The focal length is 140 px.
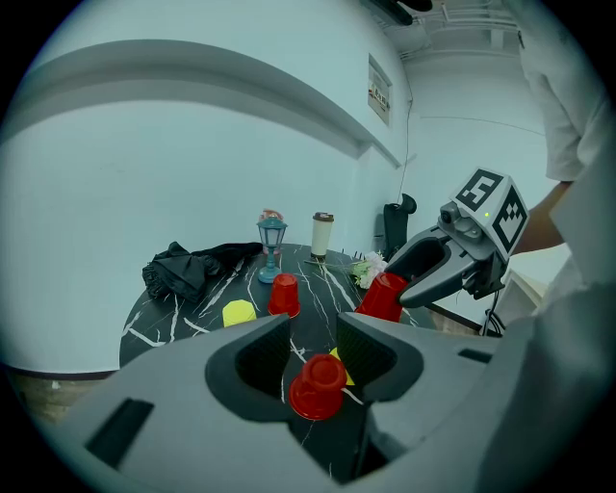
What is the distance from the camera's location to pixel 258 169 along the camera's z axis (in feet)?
1.992

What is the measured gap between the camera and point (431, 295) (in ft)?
0.417

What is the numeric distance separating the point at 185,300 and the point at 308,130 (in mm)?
931

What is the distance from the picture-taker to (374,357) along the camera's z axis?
0.066 meters

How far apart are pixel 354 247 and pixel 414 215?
0.824 meters

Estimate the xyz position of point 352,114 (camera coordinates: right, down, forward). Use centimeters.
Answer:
(24.8, -75.1, 65.6)

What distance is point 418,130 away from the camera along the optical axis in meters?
1.142

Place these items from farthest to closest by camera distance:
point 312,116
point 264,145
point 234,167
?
point 312,116 > point 264,145 > point 234,167

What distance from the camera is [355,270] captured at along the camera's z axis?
1.530 ft

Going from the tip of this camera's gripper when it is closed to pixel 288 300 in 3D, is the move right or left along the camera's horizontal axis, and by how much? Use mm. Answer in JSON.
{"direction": "left", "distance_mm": 52}

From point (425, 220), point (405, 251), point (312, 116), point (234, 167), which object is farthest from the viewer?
point (425, 220)

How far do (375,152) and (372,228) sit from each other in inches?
26.99

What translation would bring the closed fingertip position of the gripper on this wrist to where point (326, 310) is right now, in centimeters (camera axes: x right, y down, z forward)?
(3.2, 10.5, 21.4)

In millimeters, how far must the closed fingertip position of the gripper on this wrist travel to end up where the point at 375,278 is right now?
106

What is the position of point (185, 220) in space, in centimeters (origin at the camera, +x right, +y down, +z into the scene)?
(-49.5, -9.0, 46.9)

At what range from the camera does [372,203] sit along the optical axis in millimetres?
1211

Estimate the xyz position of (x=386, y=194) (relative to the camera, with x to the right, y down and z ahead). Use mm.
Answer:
(779, -495, 1337)

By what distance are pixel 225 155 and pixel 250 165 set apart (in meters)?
0.117

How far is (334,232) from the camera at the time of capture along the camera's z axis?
112.2 cm

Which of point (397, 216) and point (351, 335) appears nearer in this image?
point (351, 335)

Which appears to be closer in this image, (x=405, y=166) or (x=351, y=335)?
(x=351, y=335)

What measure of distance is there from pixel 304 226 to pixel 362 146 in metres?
0.810

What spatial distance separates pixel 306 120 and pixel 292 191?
16.42 inches

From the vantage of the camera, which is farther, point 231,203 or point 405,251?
point 231,203

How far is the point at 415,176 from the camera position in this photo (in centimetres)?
127.5

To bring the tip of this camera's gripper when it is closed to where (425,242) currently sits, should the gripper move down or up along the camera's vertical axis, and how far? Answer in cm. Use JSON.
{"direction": "up", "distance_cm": 5.5}

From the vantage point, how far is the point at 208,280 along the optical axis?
0.357 meters
